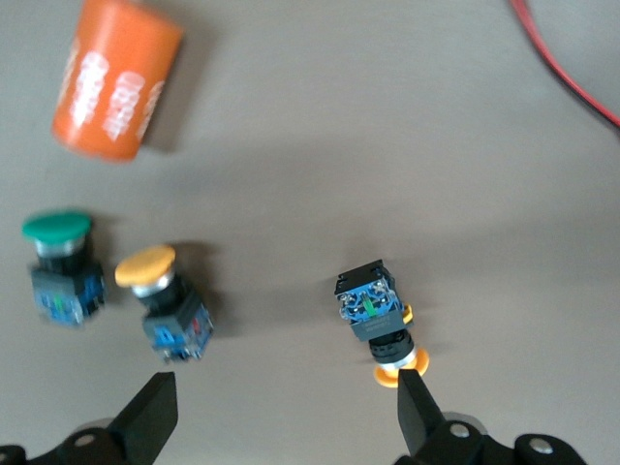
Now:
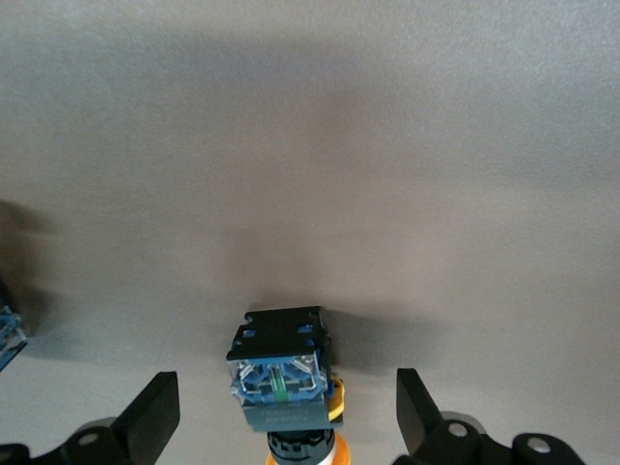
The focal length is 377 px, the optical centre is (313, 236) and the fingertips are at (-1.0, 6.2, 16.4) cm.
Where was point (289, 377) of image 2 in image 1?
[373, 297]
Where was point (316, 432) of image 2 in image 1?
[398, 333]
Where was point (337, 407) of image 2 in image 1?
[408, 314]
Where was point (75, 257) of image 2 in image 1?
[235, 264]
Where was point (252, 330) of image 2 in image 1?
[345, 280]
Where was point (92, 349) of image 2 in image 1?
[251, 325]
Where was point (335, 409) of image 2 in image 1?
[407, 316]
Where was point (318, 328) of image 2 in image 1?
[384, 270]
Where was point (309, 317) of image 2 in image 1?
[377, 264]
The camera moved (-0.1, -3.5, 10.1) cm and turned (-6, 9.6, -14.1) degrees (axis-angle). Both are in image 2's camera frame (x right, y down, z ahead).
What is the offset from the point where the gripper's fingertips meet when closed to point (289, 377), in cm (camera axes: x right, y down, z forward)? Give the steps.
Same point in image 1: (373, 297)
Lens distortion: small
Without the rotation = (373, 297) rotated by (6, -9.6, 14.1) degrees = (298, 262)
Shift in y = 262 - 377 = -115 px
Pixels from centre = 262 - 236 = 26 px
Depth = (focal length * move down - pixels from centre * move ahead) / shift = (377 * (-3.5) - 26 * 10.1) / (-115) = (-1319.5 - 262.6) / (-115) = -1582.1 / (-115) = 13.8 cm
Right of the camera = (x - centre x) * depth / focal length = (289 - 313) * 13.8 / 377 = -0.9 cm
Down from the camera = (y - centre y) * depth / focal length = (377 - 236) * 13.8 / 377 = 5.2 cm
Offset = (right, down, depth) - fingertips = (-0.9, 5.2, 13.8) - (-1.0, 6.2, 16.4) = (0.1, -1.0, -2.6) cm
Between the fingers? maybe
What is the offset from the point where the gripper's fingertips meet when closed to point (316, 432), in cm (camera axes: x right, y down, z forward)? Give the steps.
Same point in image 1: (398, 333)
Lens distortion: small
Without the rotation = (398, 333) rotated by (6, -9.6, 14.1) degrees = (313, 300)
Shift in y = 300 - 432 = -132 px
Pixels from centre = 300 - 236 = 64 px
Depth = (focal length * move down - pixels from centre * move ahead) / shift = (377 * (-3.5) - 64 * 10.1) / (-132) = (-1319.5 - 646.4) / (-132) = -1965.9 / (-132) = 14.9 cm
Right of the camera = (x - centre x) * depth / focal length = (316 - 313) * 14.9 / 377 = 0.1 cm
Down from the camera = (y - centre y) * depth / focal length = (432 - 236) * 14.9 / 377 = 7.7 cm
Offset = (right, down, depth) - fingertips = (0.1, 7.7, 14.9) - (-1.0, 6.2, 16.4) = (1.1, 1.5, -1.5) cm
Between the fingers? maybe
